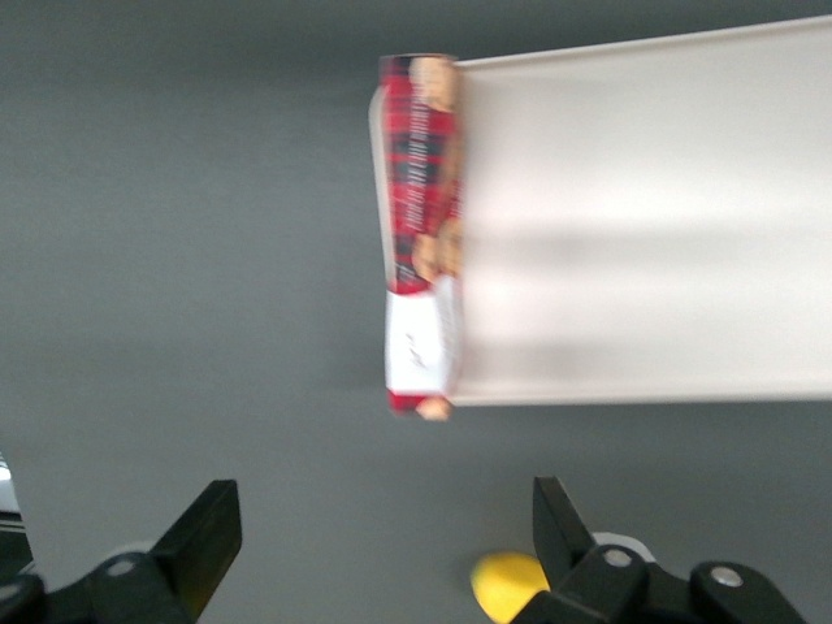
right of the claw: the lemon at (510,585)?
yes
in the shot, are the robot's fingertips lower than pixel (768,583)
no
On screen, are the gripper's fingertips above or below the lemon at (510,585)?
above
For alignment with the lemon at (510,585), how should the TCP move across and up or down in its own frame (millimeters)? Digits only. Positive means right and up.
[96, -235]
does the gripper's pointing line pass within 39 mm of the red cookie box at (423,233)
no
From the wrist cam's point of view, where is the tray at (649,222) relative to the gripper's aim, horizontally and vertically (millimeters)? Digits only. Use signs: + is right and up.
[179, 87]
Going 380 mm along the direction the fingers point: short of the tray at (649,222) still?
no
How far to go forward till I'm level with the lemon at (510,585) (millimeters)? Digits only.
256
